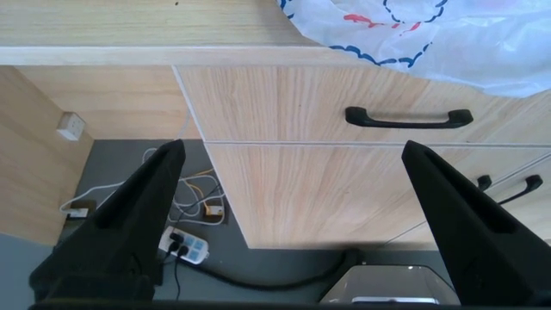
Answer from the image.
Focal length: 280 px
1. Pick the nearer of pixel <189, 21> and the drawers at <344, 198>.
Options: the drawers at <344, 198> | pixel <189, 21>
pixel <189, 21>
2. Depth reading at the drawer handle at <409, 125>?
Options: 28.8 cm | 49.9 cm
28.8 cm
3. Is pixel <113, 40> nearer than 10 cm to the camera or not?
Options: Yes | No
No
4. How much distance lies between the drawer handle at <409, 125> and the drawers at <344, 198>, point to point?
Options: 8.7 cm | 15.0 cm | 25.7 cm
25.7 cm
5. What depth does the camera see pixel <419, 84> at?
Options: 46.2 cm | 150.3 cm | 25.6 cm | 83.3 cm
25.6 cm
6. Say whether pixel <200, 194> sits closer to the lens than pixel <470, 148> does.
Options: Yes | No
No
7. Which one's further back, pixel <323, 34> or pixel <54, 220>?
Options: pixel <54, 220> | pixel <323, 34>
pixel <54, 220>
8. What's the straight distance from pixel <189, 21> over to pixel <419, 84>?
Options: 33.3 cm | 20.4 cm | 7.7 cm | 12.5 cm
20.4 cm
